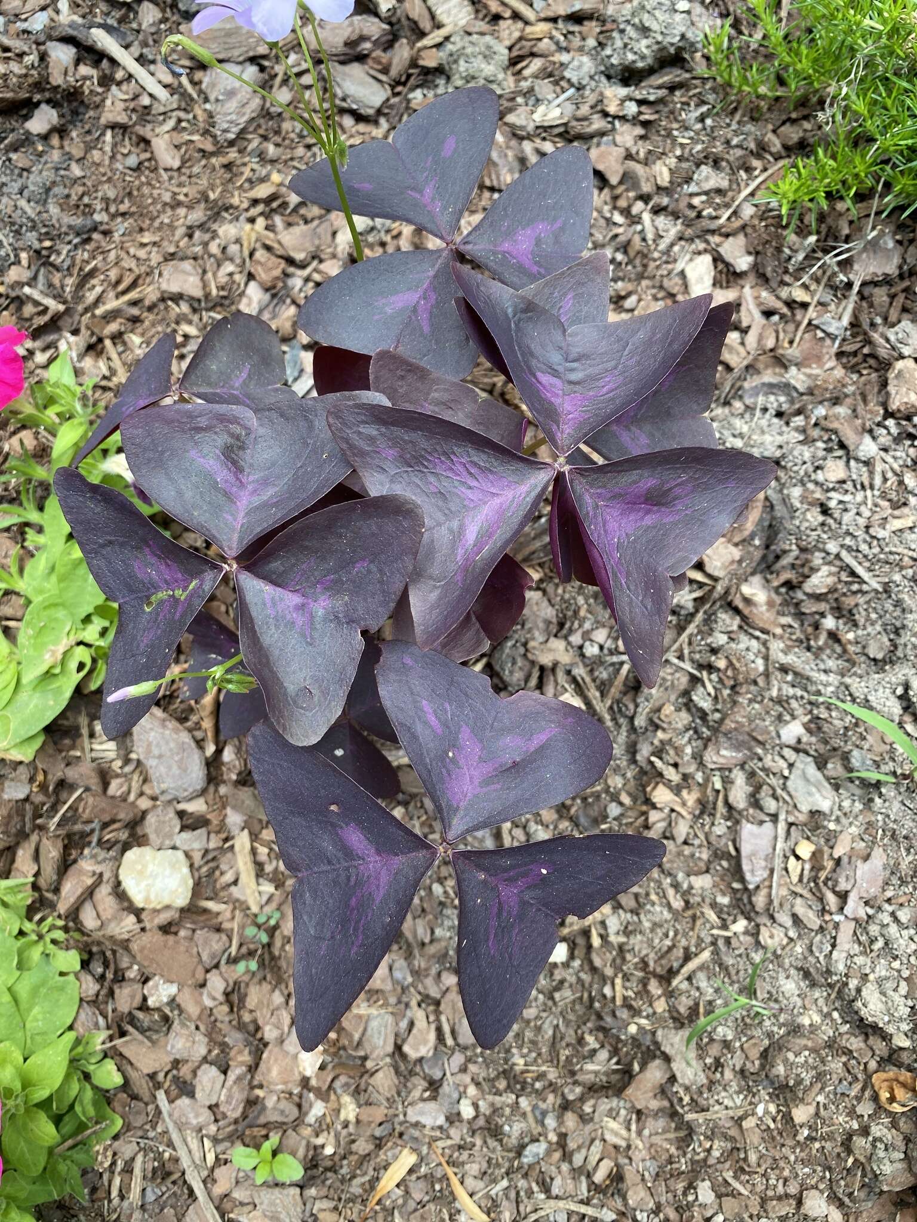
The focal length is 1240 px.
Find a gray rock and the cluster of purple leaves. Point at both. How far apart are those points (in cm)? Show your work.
Gray rock: pixel (170, 756), depth ≈ 33.7 cm
Cluster of purple leaves: pixel (415, 550), depth ≈ 24.2 cm
Difference in the image plane ≈ 8.6 cm
Depth difference = 33.7 − 24.2 = 9.5 cm
Total distance = √(difference in the image plane² + depth difference²) = √(8.6² + 9.5²) = 12.8 cm
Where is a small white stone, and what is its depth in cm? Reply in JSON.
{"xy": [156, 878], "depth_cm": 33.1}
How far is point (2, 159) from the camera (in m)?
0.366
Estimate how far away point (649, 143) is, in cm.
35.7
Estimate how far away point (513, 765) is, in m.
0.264
